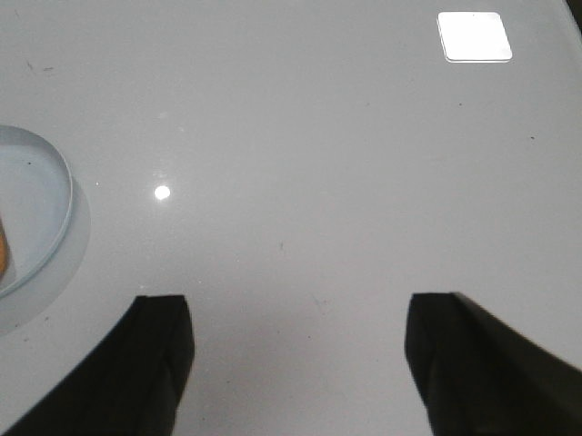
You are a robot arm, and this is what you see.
(1) how far away is the point at (138, 260) from the camera in this shot
Tell me briefly.
Solution: Somewhere near 39.1 centimetres.
(2) Please tell me whether the point at (423, 175) or the point at (217, 18) is farther from the camera. Tell me briefly.
Solution: It would be the point at (217, 18).
(3) Measure the straight-line distance from the point at (514, 287) to the point at (217, 18). Tell me briefly.
Solution: Straight line: 42.8 centimetres.
(4) Camera-to-point at (187, 170) range? Tell me briefly.
Solution: 43.5 centimetres from the camera.
